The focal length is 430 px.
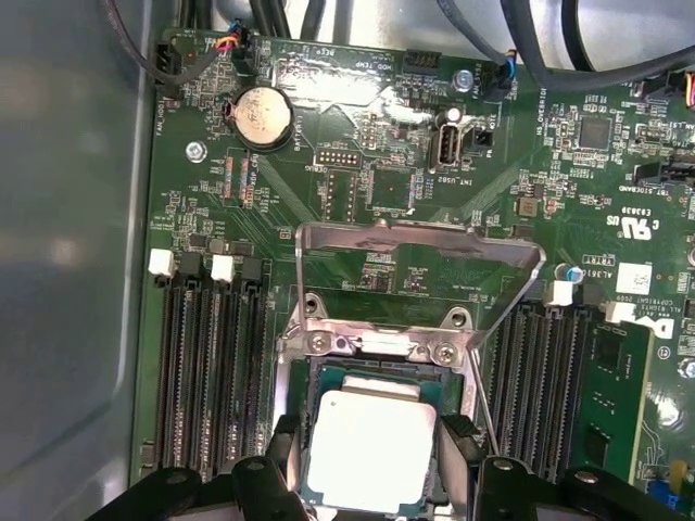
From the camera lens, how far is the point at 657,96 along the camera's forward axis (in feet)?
0.523

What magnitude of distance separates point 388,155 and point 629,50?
0.111 metres

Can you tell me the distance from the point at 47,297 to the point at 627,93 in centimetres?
20.6

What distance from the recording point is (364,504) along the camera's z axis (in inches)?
6.19

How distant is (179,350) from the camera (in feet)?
0.527

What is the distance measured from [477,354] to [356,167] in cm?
8.4

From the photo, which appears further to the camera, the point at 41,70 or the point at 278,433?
the point at 278,433

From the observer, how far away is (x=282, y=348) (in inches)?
6.35

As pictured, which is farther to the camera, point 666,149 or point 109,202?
point 666,149

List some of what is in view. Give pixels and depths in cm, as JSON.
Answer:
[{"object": "open socket", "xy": [380, 345], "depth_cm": 15.8}]

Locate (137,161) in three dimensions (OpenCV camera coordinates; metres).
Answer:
(-0.075, -0.038, 0.153)

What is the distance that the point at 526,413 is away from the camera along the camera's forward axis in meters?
0.165

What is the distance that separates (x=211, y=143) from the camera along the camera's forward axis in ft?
0.520

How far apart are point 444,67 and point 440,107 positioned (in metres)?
0.015

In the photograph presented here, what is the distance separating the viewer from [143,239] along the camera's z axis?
6.31 inches

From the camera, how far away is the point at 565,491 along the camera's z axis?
0.101m

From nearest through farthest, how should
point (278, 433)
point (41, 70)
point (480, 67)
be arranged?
1. point (41, 70)
2. point (278, 433)
3. point (480, 67)

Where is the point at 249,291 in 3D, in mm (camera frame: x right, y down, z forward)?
(-35, 9, 155)
